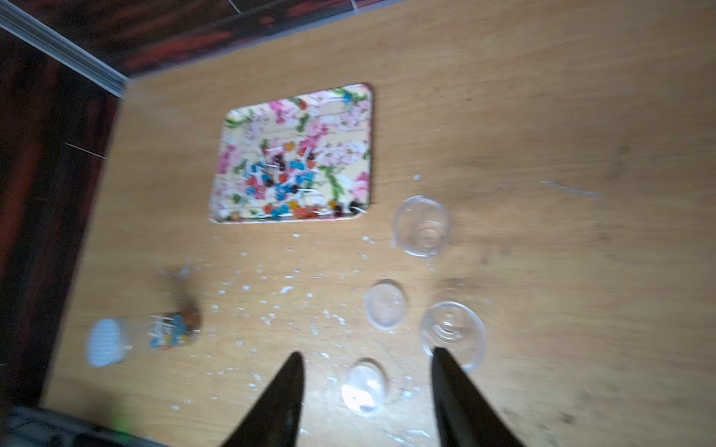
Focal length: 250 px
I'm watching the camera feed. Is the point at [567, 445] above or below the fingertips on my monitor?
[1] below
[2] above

[1]

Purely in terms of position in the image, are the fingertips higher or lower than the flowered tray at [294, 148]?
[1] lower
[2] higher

[1]

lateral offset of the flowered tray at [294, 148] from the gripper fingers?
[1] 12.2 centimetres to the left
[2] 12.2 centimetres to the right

[1]

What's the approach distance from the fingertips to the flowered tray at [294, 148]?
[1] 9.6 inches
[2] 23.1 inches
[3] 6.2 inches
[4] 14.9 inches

[4]

